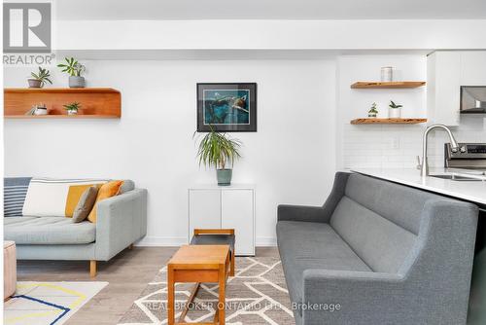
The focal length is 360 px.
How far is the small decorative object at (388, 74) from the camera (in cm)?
396.5
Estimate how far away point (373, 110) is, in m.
4.039
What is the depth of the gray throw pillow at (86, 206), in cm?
352.0
